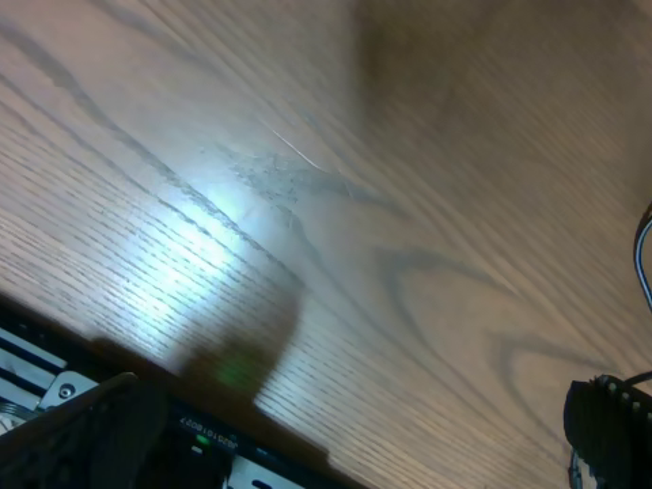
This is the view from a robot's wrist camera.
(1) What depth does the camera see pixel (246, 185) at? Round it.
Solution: Close to 28 centimetres.
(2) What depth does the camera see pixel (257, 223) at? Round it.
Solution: Close to 29 centimetres.
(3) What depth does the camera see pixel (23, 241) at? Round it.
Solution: Close to 30 centimetres.
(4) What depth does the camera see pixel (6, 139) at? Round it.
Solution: Close to 28 centimetres.
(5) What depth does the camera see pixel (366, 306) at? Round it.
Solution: Close to 31 centimetres.
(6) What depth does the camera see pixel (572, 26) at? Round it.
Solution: Close to 25 centimetres.
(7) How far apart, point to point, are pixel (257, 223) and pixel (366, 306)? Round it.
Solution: 9 centimetres or so.
